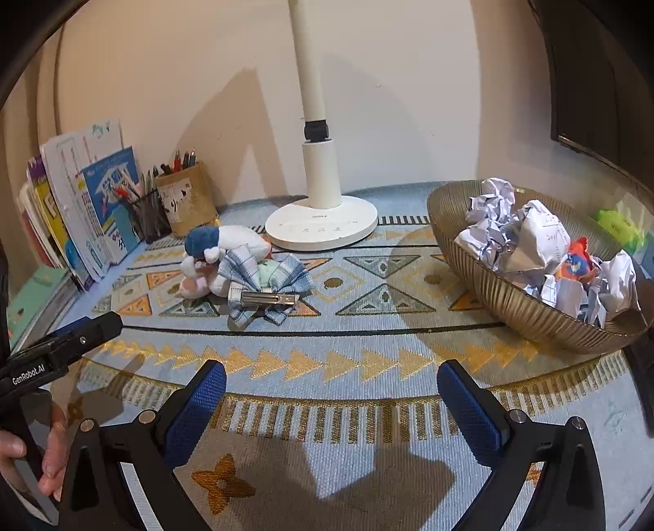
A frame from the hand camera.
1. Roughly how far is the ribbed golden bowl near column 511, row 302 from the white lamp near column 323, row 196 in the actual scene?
The distance from the ribbed golden bowl near column 511, row 302 to the white lamp near column 323, row 196 is 28.5cm.
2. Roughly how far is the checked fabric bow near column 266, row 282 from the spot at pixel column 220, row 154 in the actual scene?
The distance from the checked fabric bow near column 266, row 282 to the spot at pixel column 220, row 154 is 31.6cm.
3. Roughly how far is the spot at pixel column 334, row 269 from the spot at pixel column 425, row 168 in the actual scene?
The distance from the spot at pixel column 334, row 269 to the spot at pixel column 425, row 168 is 26.4cm.
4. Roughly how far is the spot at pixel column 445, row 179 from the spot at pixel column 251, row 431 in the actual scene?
The distance from the spot at pixel column 445, row 179 to the spot at pixel column 251, row 431 is 44.7cm.
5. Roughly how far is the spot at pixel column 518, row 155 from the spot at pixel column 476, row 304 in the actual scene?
The distance from the spot at pixel column 518, row 155 to the spot at pixel column 476, row 304 is 35.3cm.
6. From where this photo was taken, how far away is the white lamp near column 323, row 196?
The z-distance from the camera to the white lamp near column 323, row 196 is 34.1cm.
